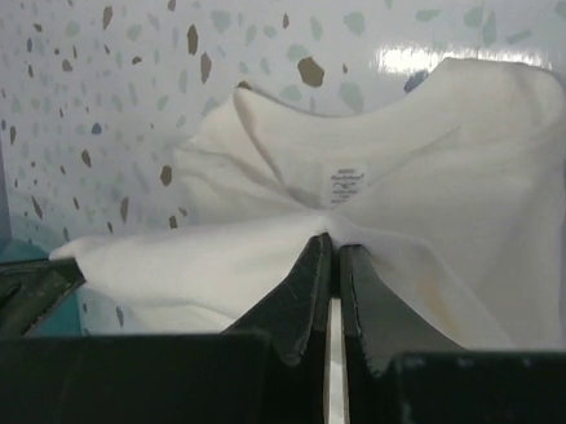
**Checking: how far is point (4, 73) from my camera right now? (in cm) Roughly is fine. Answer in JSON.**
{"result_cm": 60}

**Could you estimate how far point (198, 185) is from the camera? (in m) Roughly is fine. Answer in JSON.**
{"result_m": 0.38}

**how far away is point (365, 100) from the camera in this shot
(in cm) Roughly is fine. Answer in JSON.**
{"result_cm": 27}

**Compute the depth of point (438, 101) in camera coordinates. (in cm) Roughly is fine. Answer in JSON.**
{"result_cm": 24}

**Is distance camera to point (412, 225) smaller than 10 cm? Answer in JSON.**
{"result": false}

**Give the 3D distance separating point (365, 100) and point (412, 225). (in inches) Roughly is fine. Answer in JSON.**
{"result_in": 3}

